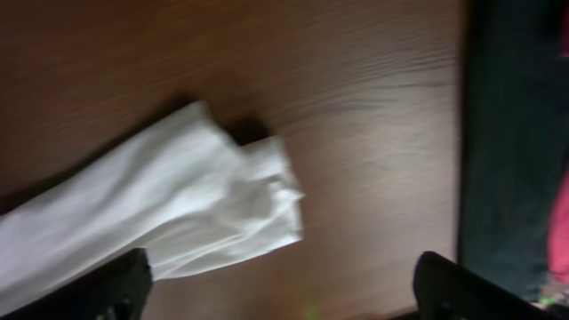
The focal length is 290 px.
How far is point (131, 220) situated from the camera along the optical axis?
0.24 m

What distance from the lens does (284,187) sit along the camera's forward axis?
240mm

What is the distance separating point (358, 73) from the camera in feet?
0.65

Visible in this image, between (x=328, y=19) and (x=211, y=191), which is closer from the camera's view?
(x=328, y=19)

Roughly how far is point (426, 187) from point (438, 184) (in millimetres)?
12

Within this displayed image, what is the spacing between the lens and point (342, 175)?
0.24 metres

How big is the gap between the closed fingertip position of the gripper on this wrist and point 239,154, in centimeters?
13.3

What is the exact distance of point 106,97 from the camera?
182mm

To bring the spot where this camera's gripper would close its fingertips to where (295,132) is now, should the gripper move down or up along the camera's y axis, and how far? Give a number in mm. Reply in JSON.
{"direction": "up", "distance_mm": 54}

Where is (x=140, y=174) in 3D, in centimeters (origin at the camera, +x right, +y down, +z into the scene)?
(-10.5, 1.2, 21.5)

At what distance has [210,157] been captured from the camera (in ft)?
0.70

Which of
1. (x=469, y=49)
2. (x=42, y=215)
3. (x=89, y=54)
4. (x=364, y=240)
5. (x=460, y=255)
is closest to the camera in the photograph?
(x=89, y=54)

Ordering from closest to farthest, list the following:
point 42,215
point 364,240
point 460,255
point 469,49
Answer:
point 469,49, point 42,215, point 364,240, point 460,255

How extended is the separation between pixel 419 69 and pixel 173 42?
0.16 meters

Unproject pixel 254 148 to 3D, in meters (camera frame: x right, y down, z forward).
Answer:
(-0.020, -0.008, 0.217)

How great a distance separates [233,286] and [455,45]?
291mm

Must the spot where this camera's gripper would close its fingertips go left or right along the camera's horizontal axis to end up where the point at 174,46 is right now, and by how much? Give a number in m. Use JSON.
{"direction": "left", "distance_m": 0.064}

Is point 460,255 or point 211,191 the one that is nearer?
point 211,191

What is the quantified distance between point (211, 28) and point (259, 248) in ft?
0.64

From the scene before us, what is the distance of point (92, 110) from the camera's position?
18.6cm

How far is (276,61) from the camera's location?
0.610 feet

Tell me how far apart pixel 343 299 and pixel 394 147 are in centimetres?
20.7

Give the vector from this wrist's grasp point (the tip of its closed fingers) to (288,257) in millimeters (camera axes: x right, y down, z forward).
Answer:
(7, 63, 193)

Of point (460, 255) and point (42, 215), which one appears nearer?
point (42, 215)

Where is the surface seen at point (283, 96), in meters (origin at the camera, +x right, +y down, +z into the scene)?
(0.001, -0.043, 0.199)

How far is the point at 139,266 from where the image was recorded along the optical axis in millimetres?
88

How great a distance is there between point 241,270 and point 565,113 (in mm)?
306
